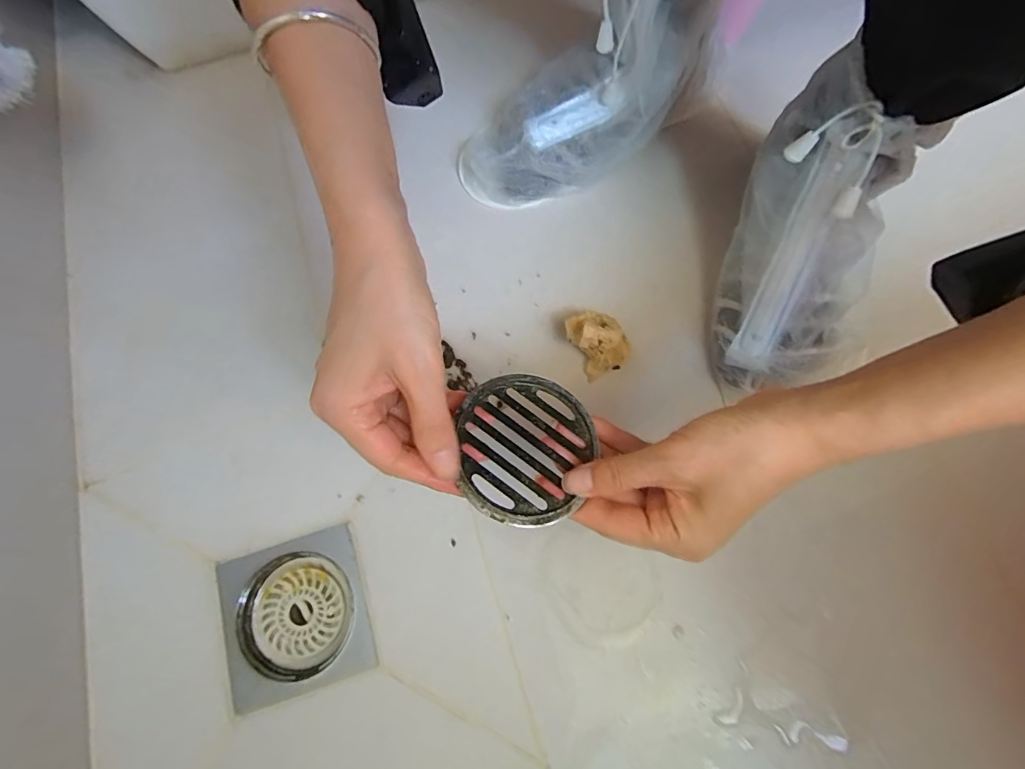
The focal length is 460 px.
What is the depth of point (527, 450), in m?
0.240
